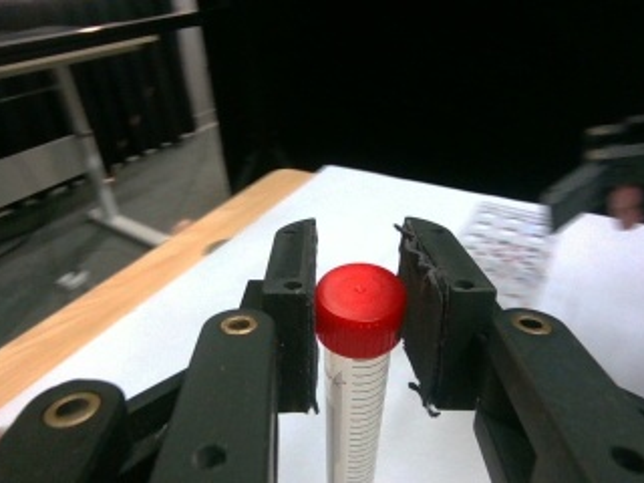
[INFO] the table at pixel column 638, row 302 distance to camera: 414mm
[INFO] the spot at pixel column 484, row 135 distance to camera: 1033mm
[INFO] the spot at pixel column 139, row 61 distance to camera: 2242mm
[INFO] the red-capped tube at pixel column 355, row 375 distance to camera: 94mm
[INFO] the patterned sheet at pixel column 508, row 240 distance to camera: 491mm
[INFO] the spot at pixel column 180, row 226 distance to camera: 1815mm
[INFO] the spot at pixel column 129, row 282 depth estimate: 512mm
